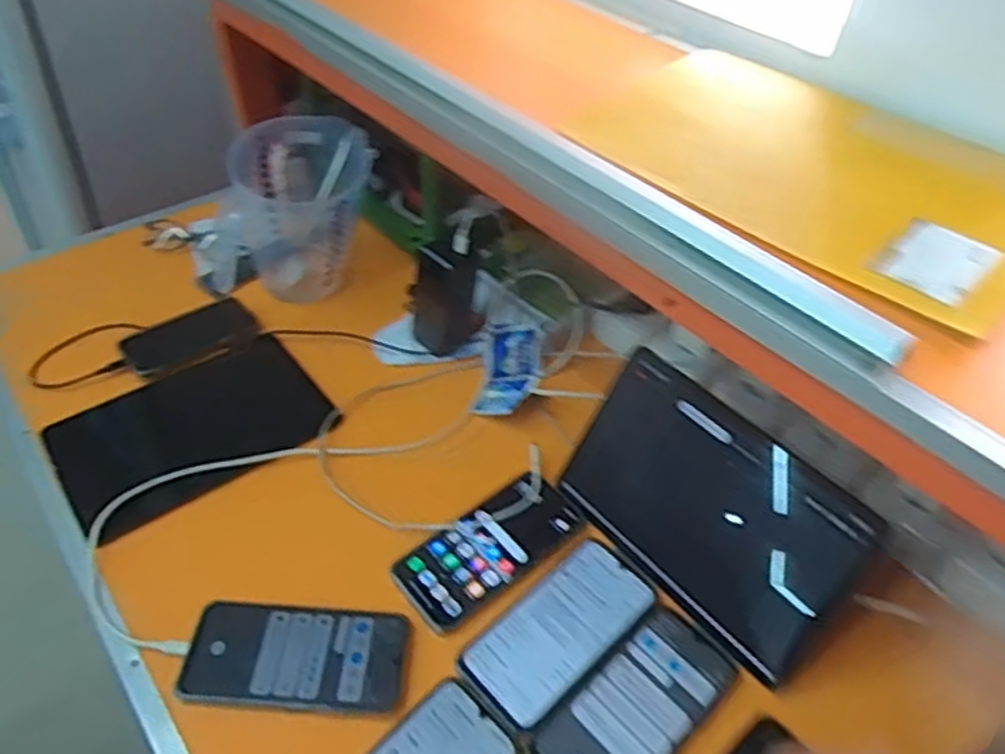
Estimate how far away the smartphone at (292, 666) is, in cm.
62.7
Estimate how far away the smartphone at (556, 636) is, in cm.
65.2
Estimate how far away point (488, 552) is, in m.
0.700
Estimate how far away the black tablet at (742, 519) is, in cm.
67.4
